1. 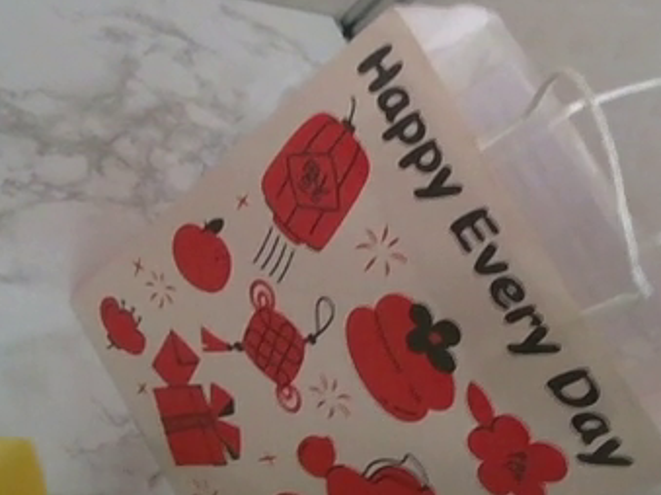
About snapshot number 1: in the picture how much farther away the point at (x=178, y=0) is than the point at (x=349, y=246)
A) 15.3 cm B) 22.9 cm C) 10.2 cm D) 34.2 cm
D
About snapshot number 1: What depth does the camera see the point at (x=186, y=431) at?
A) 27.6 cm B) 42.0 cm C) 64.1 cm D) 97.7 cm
B
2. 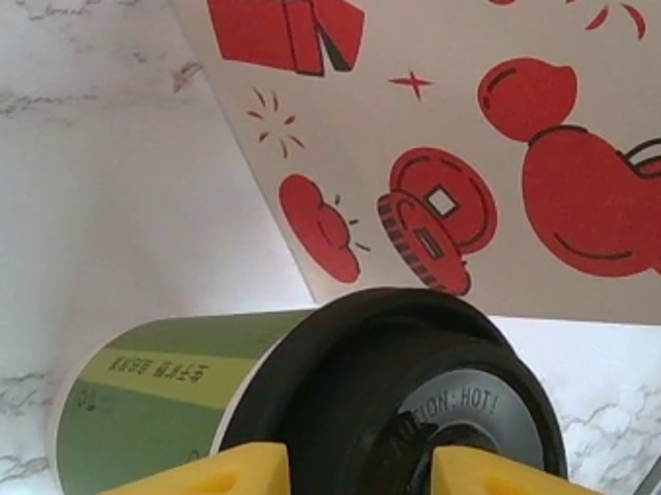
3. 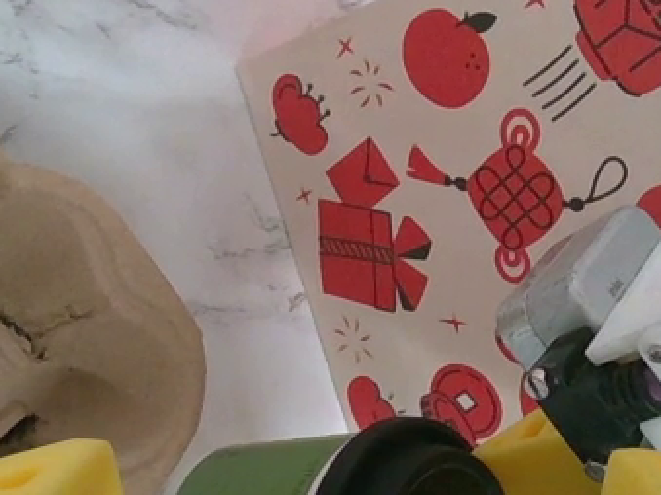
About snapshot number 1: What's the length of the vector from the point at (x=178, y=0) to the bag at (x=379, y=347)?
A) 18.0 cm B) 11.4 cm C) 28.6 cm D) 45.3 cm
D
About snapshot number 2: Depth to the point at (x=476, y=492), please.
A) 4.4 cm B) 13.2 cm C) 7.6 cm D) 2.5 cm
C
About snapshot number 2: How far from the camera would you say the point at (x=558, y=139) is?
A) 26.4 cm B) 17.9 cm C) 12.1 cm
B
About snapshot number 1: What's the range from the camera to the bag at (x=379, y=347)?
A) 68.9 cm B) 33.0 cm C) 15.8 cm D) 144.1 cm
B
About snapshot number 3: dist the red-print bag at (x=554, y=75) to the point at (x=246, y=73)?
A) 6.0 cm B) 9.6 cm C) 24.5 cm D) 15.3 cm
D
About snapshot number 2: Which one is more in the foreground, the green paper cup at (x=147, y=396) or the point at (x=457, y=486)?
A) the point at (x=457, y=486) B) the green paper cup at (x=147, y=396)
A
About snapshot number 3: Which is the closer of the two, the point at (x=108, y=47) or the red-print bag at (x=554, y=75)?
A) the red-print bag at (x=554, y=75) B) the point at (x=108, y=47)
A
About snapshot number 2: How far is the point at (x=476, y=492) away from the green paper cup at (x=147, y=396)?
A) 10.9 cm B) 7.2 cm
A
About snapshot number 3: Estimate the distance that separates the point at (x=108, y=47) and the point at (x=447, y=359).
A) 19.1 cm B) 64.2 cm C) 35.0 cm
A
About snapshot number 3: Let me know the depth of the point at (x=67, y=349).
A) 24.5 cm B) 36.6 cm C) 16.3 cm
A
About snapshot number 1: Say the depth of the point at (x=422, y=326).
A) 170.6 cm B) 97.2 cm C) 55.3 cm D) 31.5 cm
D
